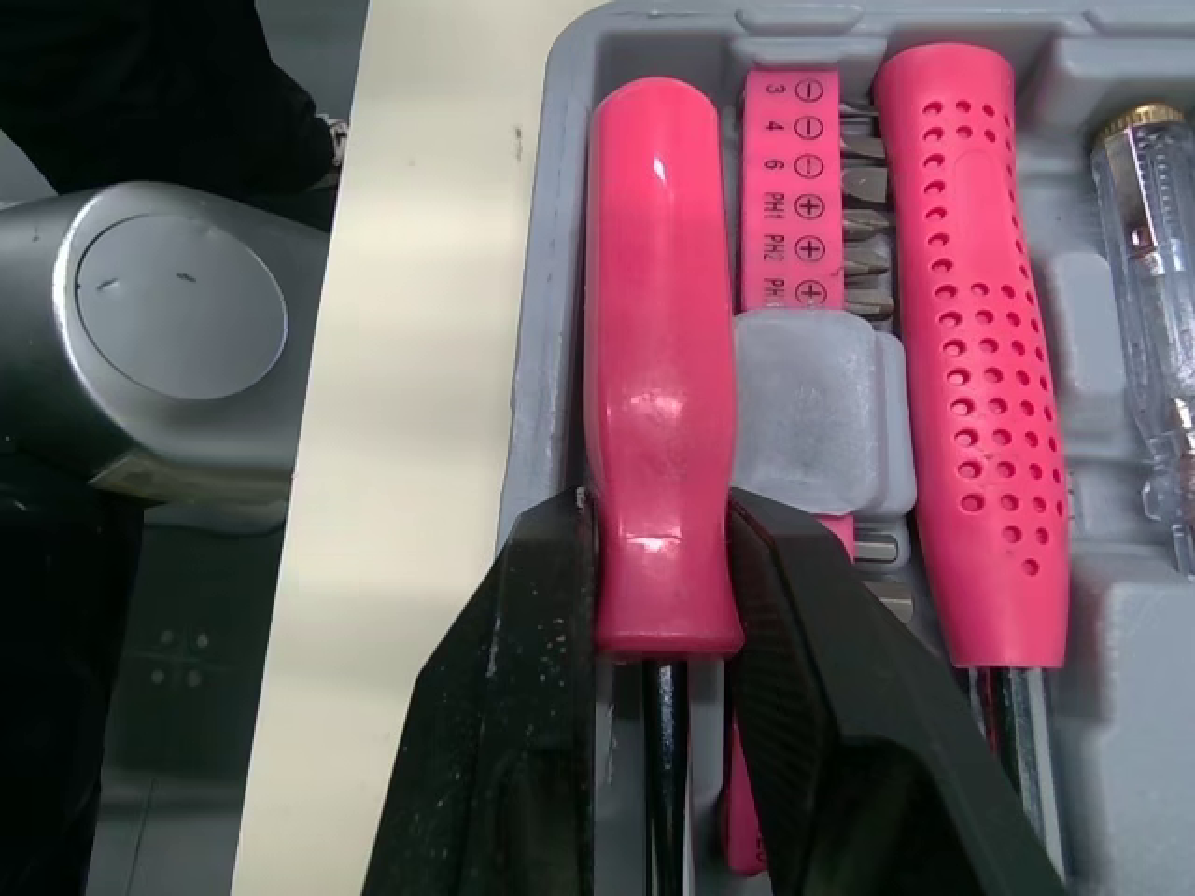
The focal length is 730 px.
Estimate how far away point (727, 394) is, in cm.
9.4
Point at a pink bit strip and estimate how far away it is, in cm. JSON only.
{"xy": [809, 185], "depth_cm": 11.6}
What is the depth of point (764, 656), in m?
0.074
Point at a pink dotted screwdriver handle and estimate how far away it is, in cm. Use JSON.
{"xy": [970, 336], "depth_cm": 10.7}
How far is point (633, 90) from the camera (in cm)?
10.7
